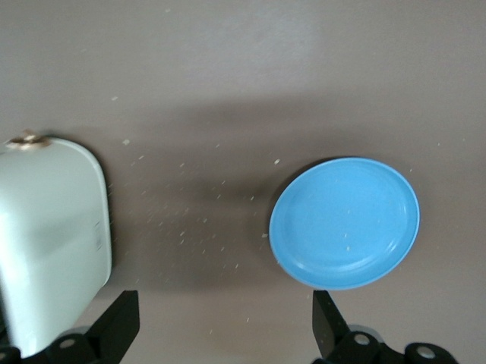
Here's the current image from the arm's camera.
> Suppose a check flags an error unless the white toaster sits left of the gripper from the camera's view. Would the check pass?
yes
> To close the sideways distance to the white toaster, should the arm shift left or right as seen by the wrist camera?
left
